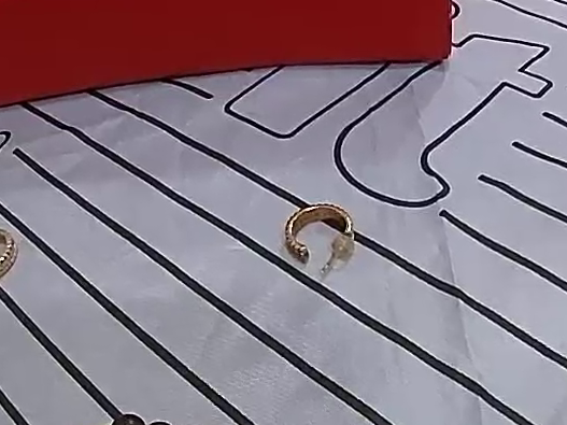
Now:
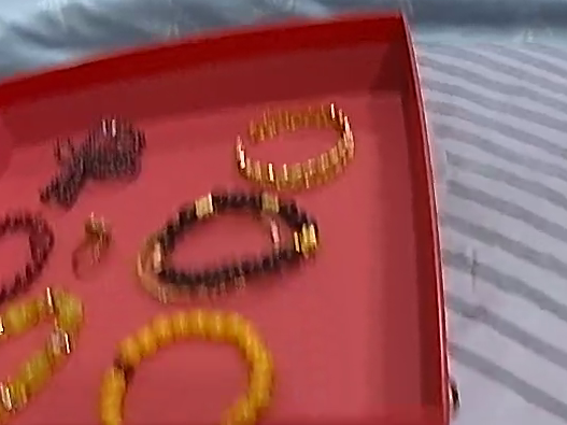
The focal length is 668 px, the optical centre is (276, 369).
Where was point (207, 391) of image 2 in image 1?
hidden
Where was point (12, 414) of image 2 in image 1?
hidden
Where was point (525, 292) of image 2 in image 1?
out of view
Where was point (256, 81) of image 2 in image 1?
out of view
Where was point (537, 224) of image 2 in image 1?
out of view
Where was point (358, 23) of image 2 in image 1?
out of view
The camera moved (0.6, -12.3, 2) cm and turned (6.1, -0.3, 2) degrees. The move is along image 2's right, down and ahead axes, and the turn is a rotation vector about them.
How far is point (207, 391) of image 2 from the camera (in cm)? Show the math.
Same point in image 1: hidden, so can't triangulate
Depth by eye ≈ 23.1 cm
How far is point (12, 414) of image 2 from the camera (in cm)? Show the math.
Same point in image 1: hidden, so can't triangulate
Depth by eye ≈ 24.2 cm
